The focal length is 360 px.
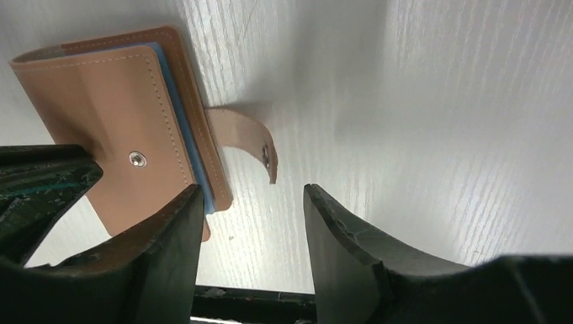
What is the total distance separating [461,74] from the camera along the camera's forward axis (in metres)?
0.15

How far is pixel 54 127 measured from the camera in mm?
160

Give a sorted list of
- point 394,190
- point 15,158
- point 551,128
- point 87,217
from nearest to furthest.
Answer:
point 15,158
point 551,128
point 394,190
point 87,217

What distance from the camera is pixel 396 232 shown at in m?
0.21

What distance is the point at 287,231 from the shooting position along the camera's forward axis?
0.22 metres

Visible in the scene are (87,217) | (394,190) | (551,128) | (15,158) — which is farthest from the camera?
(87,217)

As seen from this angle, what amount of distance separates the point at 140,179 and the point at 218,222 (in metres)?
0.06

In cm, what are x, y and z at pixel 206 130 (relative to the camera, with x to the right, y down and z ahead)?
(-3.9, -1.6, 17.5)

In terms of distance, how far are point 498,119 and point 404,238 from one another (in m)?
0.08

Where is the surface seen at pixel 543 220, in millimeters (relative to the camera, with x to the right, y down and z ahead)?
(129, 30, 195)

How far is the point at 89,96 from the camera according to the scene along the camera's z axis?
14.9cm

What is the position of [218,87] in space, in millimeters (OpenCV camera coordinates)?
(-32, -35, 165)

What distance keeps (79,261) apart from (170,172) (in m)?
0.10

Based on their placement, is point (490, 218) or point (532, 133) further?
point (490, 218)

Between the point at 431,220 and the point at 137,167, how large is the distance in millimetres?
155

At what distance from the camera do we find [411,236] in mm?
211

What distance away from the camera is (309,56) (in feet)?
0.50

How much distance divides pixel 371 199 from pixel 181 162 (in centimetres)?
10.0

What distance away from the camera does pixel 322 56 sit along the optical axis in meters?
0.15

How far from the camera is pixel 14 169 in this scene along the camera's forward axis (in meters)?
0.13

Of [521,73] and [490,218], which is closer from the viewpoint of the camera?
[521,73]

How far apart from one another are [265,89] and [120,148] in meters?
0.07

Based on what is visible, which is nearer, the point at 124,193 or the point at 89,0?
the point at 89,0
